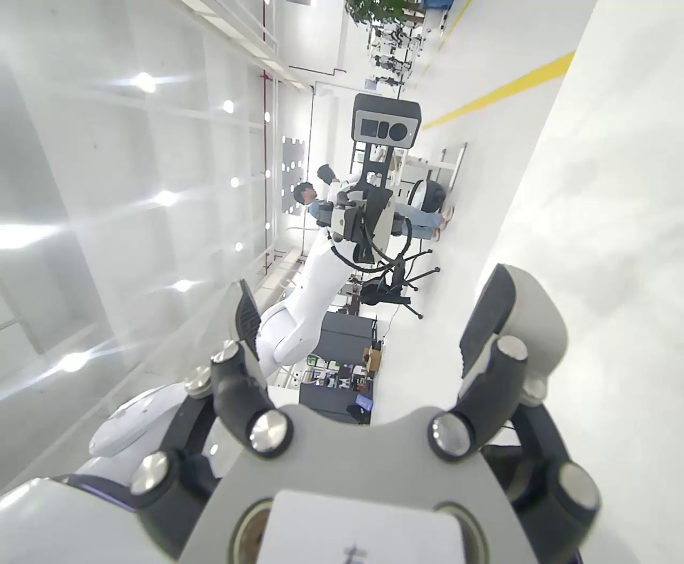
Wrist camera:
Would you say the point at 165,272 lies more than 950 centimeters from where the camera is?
No.

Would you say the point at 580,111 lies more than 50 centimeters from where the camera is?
No.

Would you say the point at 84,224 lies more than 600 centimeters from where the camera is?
No.

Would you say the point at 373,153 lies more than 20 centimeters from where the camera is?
Yes.

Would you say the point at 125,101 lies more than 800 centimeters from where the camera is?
No.

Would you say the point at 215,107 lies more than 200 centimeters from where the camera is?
Yes.

